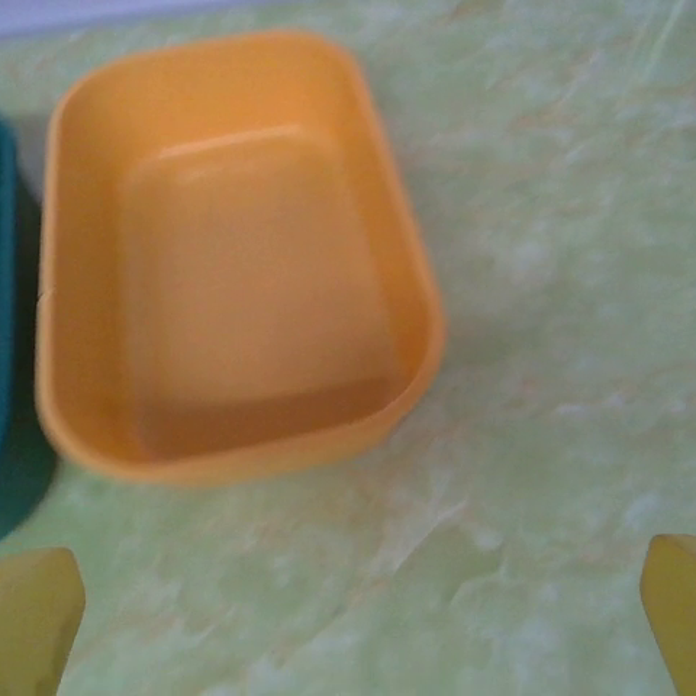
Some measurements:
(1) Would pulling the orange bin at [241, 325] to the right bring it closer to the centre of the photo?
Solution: yes
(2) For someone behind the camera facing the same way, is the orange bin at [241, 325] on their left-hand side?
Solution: yes
